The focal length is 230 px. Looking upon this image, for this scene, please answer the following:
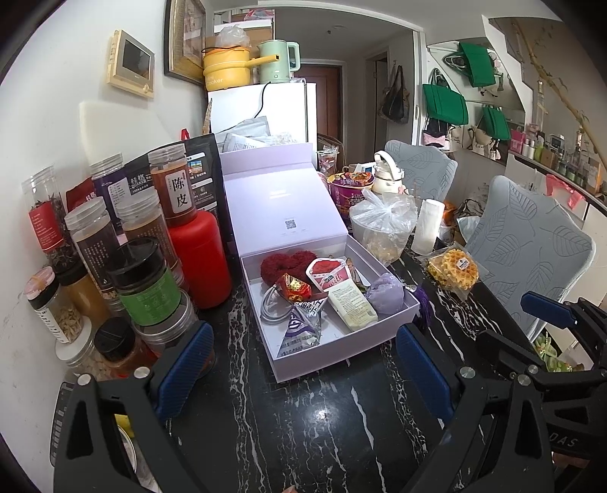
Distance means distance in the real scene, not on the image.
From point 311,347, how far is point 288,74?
115.6cm

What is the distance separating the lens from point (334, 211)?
1.606 feet

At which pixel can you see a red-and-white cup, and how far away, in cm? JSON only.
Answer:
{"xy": [327, 274], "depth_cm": 37.9}

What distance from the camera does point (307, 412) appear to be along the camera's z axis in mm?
239

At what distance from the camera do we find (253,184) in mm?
495

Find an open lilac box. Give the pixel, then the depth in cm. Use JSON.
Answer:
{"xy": [334, 354], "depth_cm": 28.2}

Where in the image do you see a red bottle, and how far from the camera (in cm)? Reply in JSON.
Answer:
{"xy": [200, 258], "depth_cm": 33.0}

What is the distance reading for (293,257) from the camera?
0.421m

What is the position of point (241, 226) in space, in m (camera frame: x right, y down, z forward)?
(-0.117, -0.058, 0.439)

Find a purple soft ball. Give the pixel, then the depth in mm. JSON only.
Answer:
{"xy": [385, 294], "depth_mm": 334}

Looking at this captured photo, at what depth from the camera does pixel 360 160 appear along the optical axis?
10.972 ft

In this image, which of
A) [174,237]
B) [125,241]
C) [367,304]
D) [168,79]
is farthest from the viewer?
[168,79]

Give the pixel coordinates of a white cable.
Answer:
[271,307]

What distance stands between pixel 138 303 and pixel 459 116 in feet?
7.424

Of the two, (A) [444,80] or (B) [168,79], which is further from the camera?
(A) [444,80]

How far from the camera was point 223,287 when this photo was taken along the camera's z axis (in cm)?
38.8

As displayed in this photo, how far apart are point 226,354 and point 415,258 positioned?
423 millimetres

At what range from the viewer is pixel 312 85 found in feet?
2.915

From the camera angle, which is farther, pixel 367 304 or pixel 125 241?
pixel 367 304

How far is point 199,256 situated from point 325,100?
3975mm

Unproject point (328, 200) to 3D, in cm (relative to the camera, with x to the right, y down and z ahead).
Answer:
(5.8, -12.5, 50.2)

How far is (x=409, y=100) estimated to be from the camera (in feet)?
5.343

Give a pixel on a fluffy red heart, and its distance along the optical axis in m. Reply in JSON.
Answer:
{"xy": [279, 265], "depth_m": 0.396}
